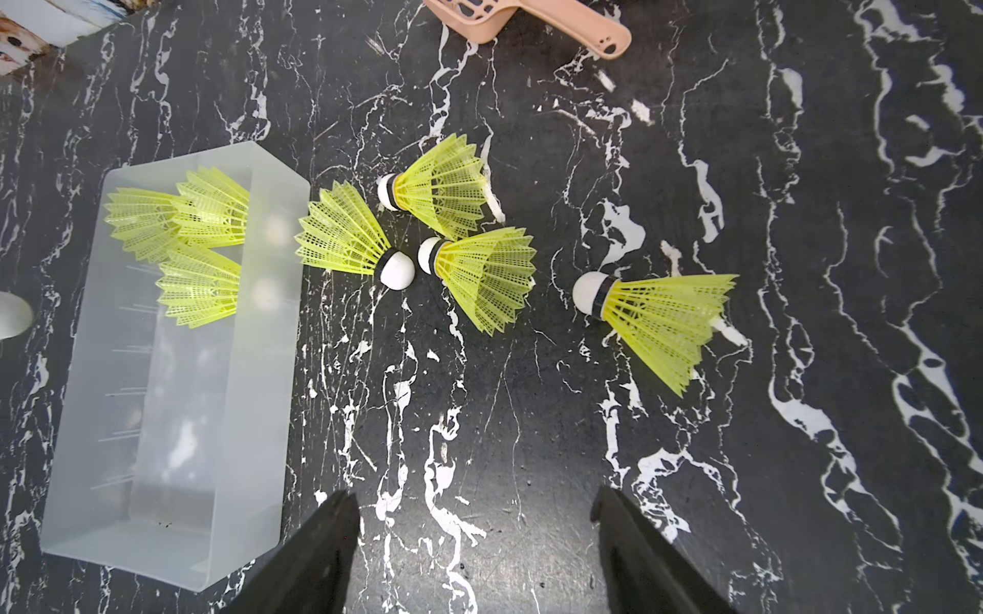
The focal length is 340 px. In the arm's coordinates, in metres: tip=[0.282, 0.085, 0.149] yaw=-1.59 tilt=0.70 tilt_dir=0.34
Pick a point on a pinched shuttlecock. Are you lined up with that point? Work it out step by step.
Pinched shuttlecock: at (660, 314)
Spot straight below the gripper: (538, 434)
Error right in the picture ≈ 0.070 m
Error up in the picture ≈ 0.065 m
Picture right, in the arm's axes = (cos(yaw), sin(yaw)) = (cos(-1.59), sin(-1.59)) = (-0.019, -1.000)
Picture up, in the arm's axes = (-sin(yaw), cos(yaw)) = (1.000, -0.019)
Move = error right × picture right + error up × picture up = 0.070 × (-0.019, -1.000) + 0.065 × (1.000, -0.019) = (0.064, -0.071) m
Target = tip + move = (0.282, 0.085) + (0.064, -0.071) = (0.346, 0.014) m
Distance to move = √(0.064² + (-0.071)²) = 0.096 m
Lined up (within 0.02 m)? 0.096 ≥ 0.02, so no
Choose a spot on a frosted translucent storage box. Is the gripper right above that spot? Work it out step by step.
Frosted translucent storage box: at (165, 504)
Spot straight below the gripper: (538, 434)
Error right in the picture ≈ -0.331 m
Error up in the picture ≈ -0.072 m
Picture right, in the arm's axes = (cos(yaw), sin(yaw)) = (cos(-1.59), sin(-1.59)) = (-0.019, -1.000)
Picture up, in the arm's axes = (-sin(yaw), cos(yaw)) = (1.000, -0.019)
Move = error right × picture right + error up × picture up = -0.331 × (-0.019, -1.000) + (-0.072) × (1.000, -0.019) = (-0.066, 0.332) m
Target = tip + move = (0.282, 0.085) + (-0.066, 0.332) = (0.216, 0.417) m
Distance to move = √((-0.066)² + 0.332²) = 0.338 m
Lined up (within 0.02 m)? 0.338 ≥ 0.02, so no
